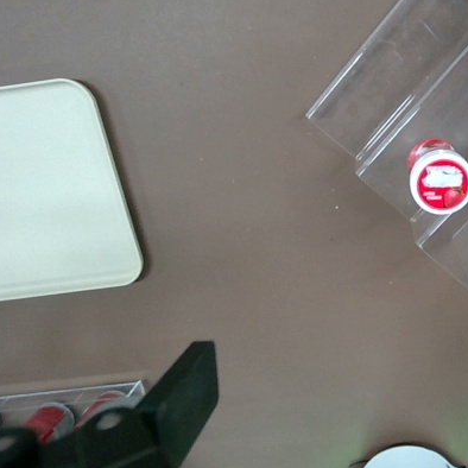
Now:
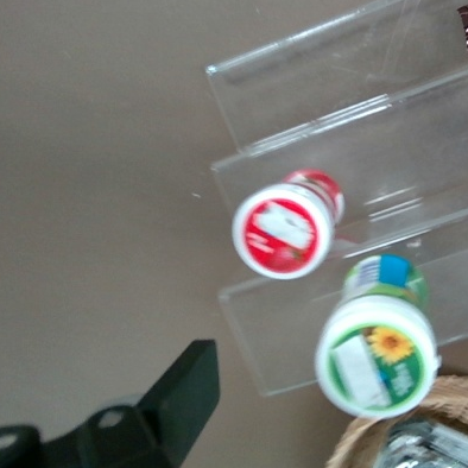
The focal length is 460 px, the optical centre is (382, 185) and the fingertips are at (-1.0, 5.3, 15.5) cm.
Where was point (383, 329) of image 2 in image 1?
out of view
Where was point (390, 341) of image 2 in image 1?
out of view
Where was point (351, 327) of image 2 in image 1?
out of view
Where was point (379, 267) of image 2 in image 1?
out of view
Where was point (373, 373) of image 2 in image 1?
out of view
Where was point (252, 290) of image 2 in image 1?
[438, 229]
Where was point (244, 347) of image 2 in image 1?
[447, 270]
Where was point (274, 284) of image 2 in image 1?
[452, 217]
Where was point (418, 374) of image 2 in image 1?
out of view
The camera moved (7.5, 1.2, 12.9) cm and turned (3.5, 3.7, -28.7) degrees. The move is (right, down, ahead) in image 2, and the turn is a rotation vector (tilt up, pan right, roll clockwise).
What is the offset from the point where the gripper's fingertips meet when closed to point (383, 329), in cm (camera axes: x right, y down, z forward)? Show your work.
Same point in image 1: out of view, so can't triangulate
Estimated depth ≈ 20.5 cm
Right of the camera = (x - centre x) · depth / focal length = (383 - 382) · 20.5 / 460 = 0.0 cm
Down from the camera = (y - centre y) · depth / focal length = (329 - 185) · 20.5 / 460 = 6.4 cm
Offset = (right, down, depth) - fingertips = (0.0, 6.4, 20.5) - (-1.0, 5.3, 15.5) = (1.0, 1.1, 5.0) cm
Between the fingers? no
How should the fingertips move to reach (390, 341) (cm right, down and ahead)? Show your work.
Same point in image 1: out of view, so can't triangulate
Estimated depth ≈ 20.5 cm
Right of the camera = (x - centre x) · depth / focal length = (390 - 382) · 20.5 / 460 = 0.4 cm
Down from the camera = (y - centre y) · depth / focal length = (341 - 185) · 20.5 / 460 = 7.0 cm
Offset = (right, down, depth) - fingertips = (0.4, 7.0, 20.5) - (-1.0, 5.3, 15.5) = (1.4, 1.7, 5.0) cm
Between the fingers? no
